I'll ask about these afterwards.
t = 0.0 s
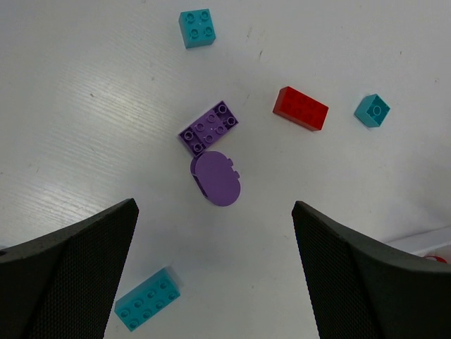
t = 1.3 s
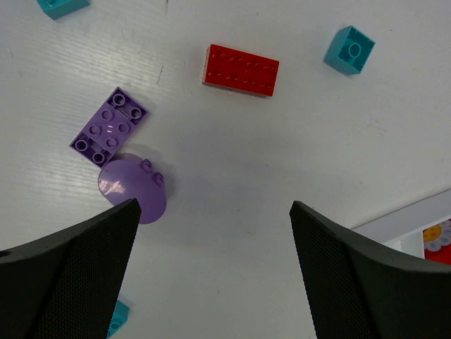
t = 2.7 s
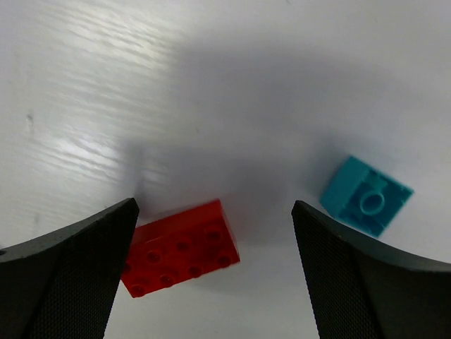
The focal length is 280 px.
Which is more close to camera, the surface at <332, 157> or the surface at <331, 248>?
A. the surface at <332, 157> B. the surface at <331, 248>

B

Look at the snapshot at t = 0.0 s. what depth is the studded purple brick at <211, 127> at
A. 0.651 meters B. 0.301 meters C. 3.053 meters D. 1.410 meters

B

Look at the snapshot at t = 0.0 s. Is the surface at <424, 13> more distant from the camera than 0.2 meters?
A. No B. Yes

B

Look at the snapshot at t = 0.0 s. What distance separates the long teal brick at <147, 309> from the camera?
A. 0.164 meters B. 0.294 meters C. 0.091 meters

B

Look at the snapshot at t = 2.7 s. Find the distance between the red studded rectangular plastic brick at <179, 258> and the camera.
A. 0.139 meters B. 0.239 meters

A

